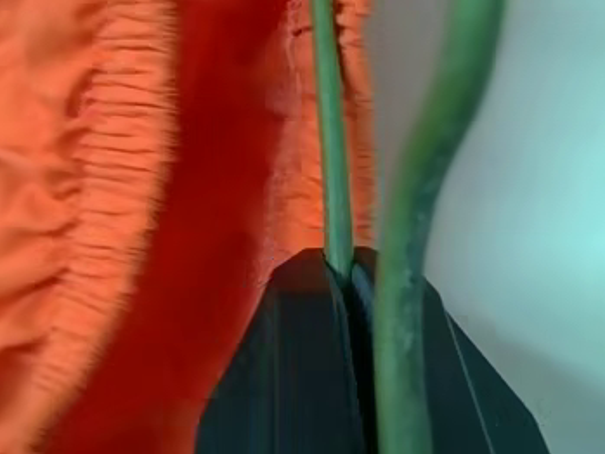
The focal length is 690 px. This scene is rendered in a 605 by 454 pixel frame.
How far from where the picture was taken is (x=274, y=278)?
8.0cm

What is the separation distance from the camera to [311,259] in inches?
3.33

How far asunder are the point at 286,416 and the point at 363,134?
0.136 ft

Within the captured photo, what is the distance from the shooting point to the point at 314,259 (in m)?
0.085

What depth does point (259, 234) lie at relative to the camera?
10.5cm

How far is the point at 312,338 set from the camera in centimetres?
7.1

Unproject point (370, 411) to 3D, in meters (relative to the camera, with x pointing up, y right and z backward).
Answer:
(-0.018, 0.007, -0.069)

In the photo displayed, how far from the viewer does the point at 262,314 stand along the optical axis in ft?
0.246

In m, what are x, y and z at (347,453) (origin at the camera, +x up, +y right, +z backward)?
(-0.020, 0.004, -0.062)

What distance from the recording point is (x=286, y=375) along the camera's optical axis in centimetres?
6.7

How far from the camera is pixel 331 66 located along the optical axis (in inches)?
3.52

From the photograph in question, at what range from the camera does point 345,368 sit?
0.069 meters

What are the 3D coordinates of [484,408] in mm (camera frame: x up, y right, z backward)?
(-17, 18, -68)
